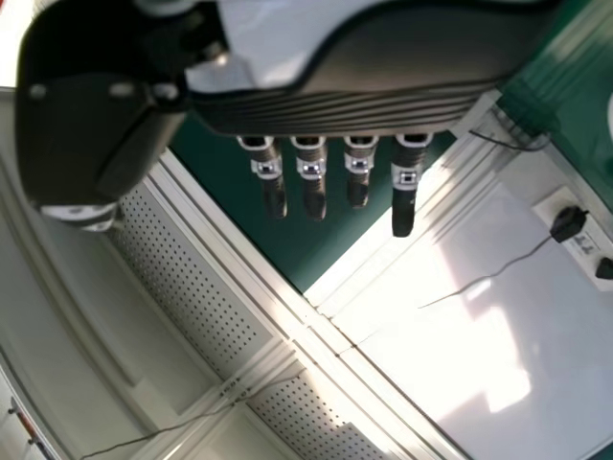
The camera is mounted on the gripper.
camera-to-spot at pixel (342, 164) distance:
70 cm
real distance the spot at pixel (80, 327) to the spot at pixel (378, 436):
71 cm
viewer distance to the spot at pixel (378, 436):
76 cm
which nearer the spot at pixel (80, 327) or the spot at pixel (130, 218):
The spot at pixel (80, 327)
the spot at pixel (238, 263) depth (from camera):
78 cm
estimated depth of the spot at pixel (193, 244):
81 cm
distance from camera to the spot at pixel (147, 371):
72 cm
